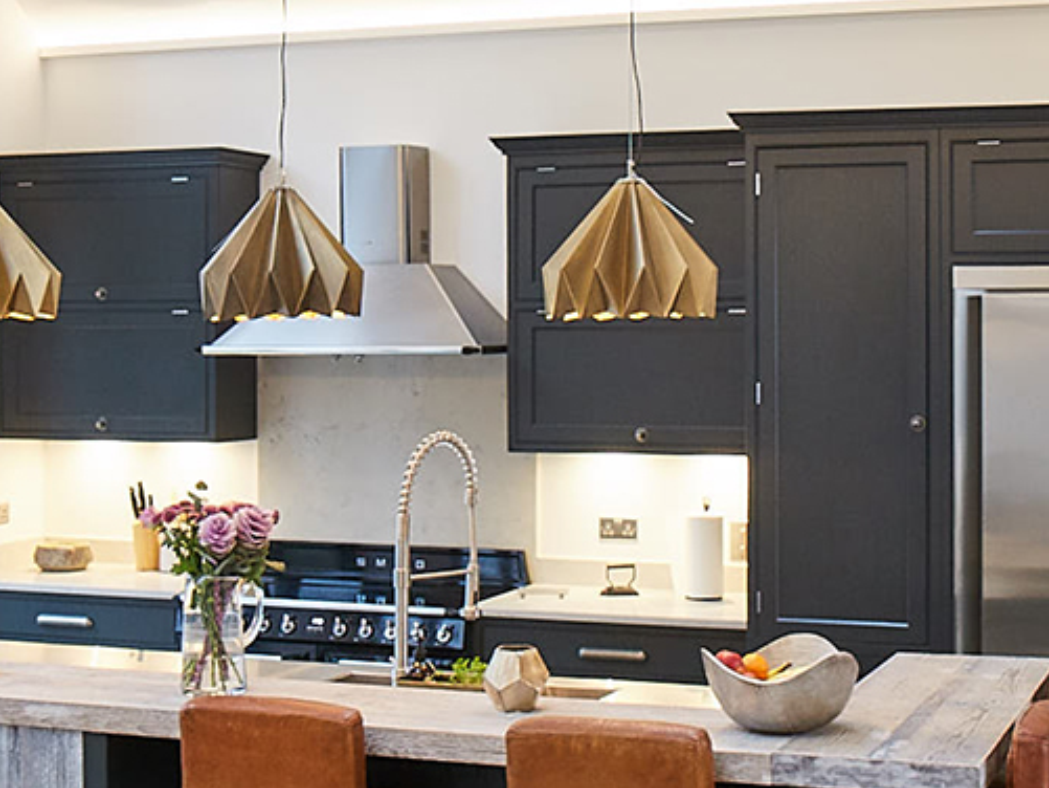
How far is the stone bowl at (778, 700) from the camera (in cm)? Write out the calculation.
Opposite edges: (714, 697), (858, 666)
Actual size ≈ 28.6 cm
Size in pixels = sqrt((858 - 714)^2 + (697 - 666)^2) = 147 px
Focal length ≈ 2010 px
Depth = focal length * actual size / size in pixels = 2010 * 28.6 / 147 = 391.1 cm
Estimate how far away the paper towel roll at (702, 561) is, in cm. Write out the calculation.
Opposite edges: (705, 511), (703, 601)
Actual size ≈ 30.3 cm
Size in pixels = sqrt((705 - 703)^2 + (601 - 511)^2) = 90 px
Depth = focal length * actual size / size in pixels = 2010 * 30.3 / 90 = 676.7 cm
